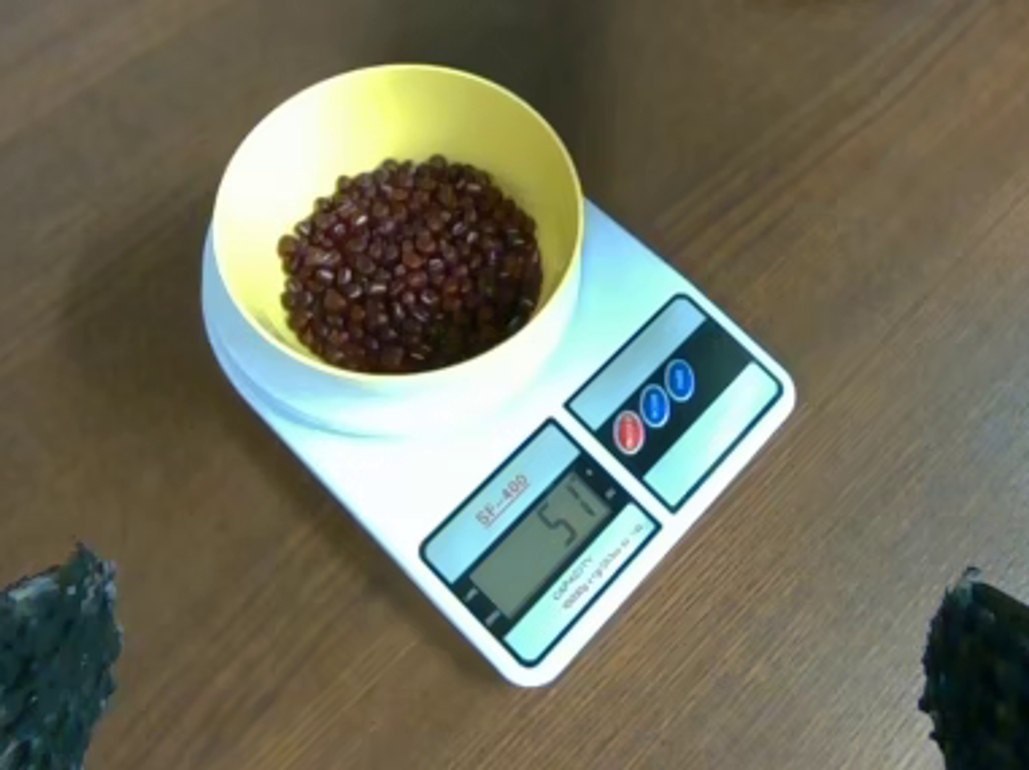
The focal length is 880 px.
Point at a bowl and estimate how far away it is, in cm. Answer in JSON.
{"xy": [411, 112], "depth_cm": 32.3}
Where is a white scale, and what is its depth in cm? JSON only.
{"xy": [525, 509], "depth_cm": 30.8}
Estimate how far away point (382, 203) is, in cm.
32.6
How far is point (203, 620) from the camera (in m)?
0.308
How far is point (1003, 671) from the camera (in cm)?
8.6
